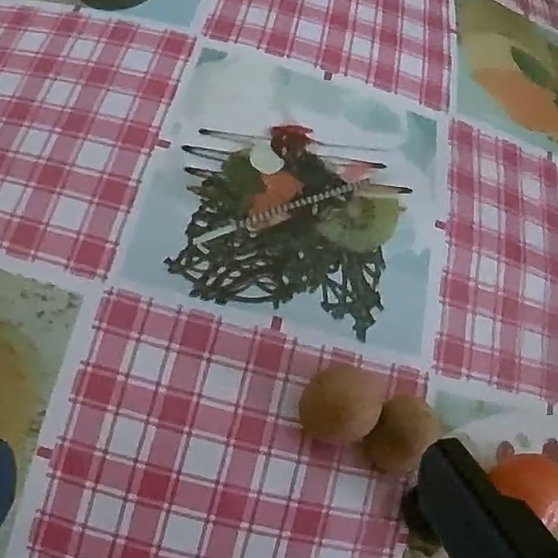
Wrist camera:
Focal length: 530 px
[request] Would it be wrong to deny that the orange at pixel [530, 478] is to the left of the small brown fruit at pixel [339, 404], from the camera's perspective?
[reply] no
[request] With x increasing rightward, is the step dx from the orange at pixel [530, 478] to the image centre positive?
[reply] no
